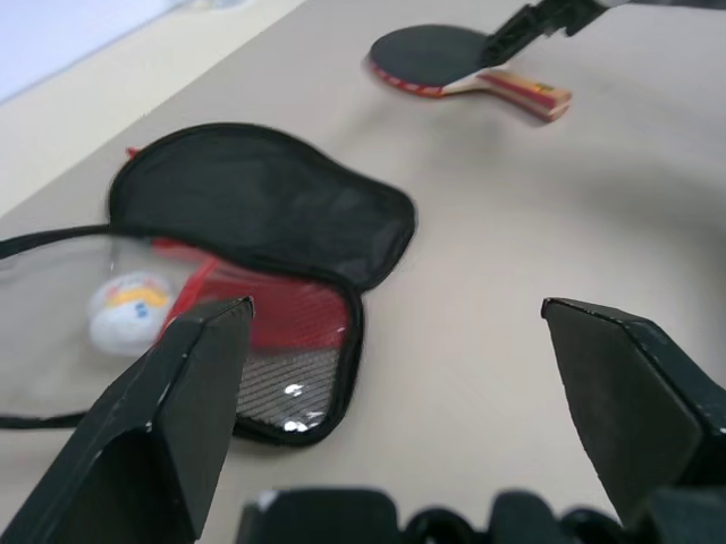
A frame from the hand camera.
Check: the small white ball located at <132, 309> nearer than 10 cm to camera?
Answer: no
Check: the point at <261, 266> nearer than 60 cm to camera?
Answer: yes
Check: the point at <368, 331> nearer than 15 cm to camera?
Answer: no
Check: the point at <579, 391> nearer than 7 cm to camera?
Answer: no
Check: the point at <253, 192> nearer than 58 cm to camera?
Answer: yes
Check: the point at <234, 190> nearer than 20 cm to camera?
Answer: no
